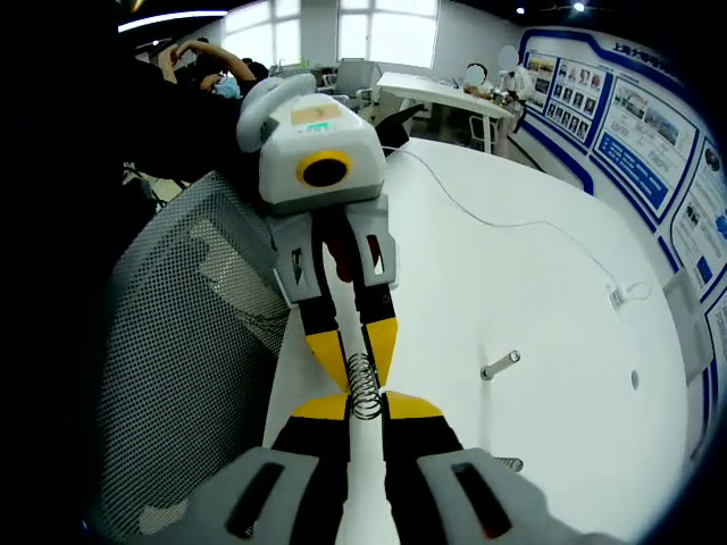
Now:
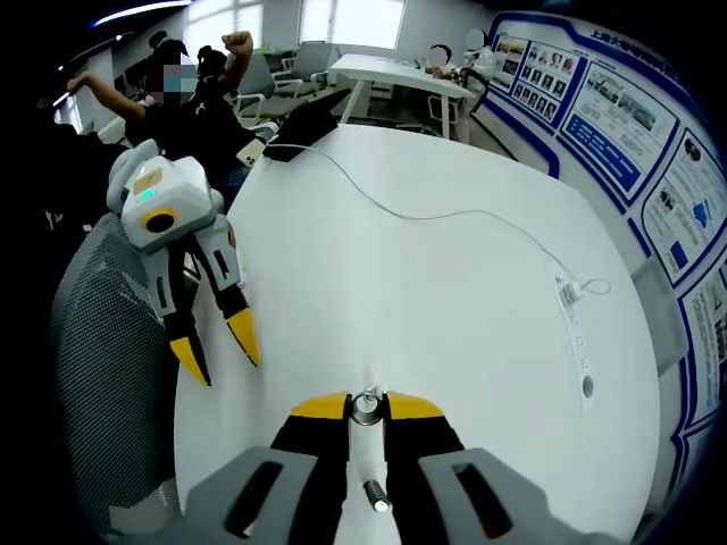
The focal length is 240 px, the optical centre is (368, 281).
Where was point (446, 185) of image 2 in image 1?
[514, 199]
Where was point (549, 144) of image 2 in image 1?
[583, 165]
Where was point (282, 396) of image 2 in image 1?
[405, 377]
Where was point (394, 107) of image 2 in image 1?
[435, 127]
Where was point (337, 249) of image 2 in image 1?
[440, 245]
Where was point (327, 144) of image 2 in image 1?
[405, 154]
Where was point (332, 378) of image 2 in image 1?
[452, 358]
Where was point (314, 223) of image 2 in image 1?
[414, 220]
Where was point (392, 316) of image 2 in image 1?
[494, 304]
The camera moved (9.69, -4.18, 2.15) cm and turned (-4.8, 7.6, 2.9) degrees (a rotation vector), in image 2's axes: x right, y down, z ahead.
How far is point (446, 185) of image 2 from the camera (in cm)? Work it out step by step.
Match in image 1: (514, 199)
Lens distortion: too large to triangulate
Estimated depth: about 44.1 cm
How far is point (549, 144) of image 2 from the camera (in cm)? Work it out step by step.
Match in image 1: (583, 165)
Lens distortion: too large to triangulate
Estimated depth: about 174.0 cm
